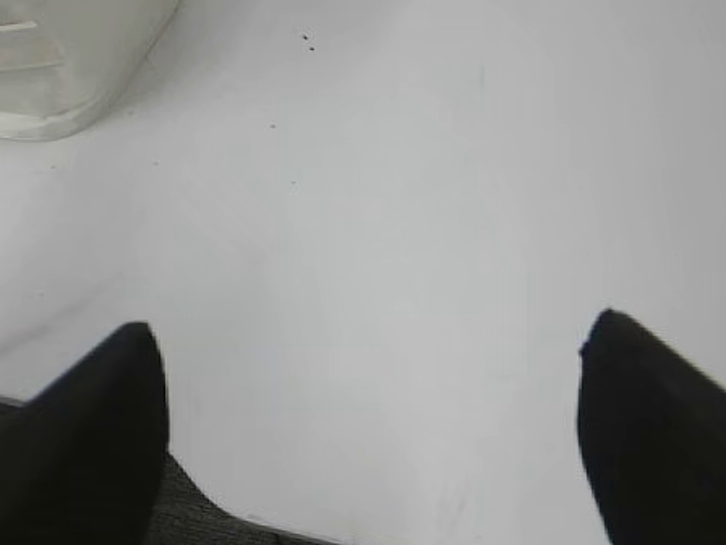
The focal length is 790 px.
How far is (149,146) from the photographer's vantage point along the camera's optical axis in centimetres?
42.1

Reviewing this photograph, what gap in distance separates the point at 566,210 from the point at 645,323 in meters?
0.066

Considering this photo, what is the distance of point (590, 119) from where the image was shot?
0.404m

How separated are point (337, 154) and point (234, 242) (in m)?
0.070

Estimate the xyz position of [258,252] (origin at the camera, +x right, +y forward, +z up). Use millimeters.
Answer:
(-51, 388, 10)

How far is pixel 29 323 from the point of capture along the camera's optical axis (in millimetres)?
383

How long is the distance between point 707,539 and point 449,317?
0.282 m

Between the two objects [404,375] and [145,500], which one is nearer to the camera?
[145,500]

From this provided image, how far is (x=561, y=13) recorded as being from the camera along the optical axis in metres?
0.437

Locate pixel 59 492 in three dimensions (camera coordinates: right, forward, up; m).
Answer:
(-0.032, 0.086, -0.023)

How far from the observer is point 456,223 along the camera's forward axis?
385 millimetres

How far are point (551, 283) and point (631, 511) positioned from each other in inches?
10.60

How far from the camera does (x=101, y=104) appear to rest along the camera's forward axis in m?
0.420

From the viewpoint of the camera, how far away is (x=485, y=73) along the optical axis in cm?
42.3

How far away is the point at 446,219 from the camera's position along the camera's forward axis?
38.6 cm

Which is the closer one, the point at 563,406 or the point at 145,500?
the point at 145,500

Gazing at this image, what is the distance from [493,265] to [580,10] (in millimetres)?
169

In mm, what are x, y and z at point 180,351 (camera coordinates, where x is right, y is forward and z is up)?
(-83, 370, -36)

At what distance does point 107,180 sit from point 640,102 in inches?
11.01

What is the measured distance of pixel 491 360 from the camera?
13.92 inches

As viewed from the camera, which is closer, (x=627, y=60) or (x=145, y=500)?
(x=145, y=500)
